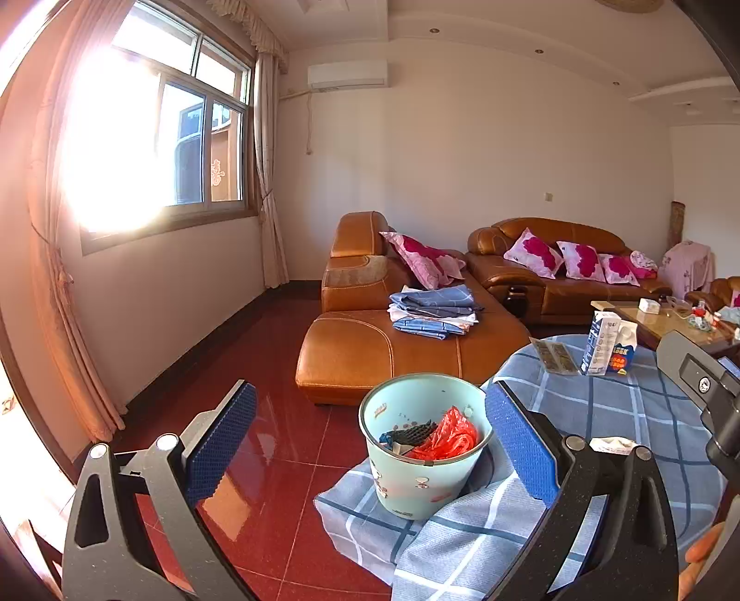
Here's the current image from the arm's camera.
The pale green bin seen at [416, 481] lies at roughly 35.0 cm from the camera.
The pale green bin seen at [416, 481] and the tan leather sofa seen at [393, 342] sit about 76.1 cm from each other.
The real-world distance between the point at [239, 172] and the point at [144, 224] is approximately 131.9 cm.
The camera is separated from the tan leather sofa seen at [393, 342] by 110.4 cm.
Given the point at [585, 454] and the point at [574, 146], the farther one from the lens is the point at [574, 146].
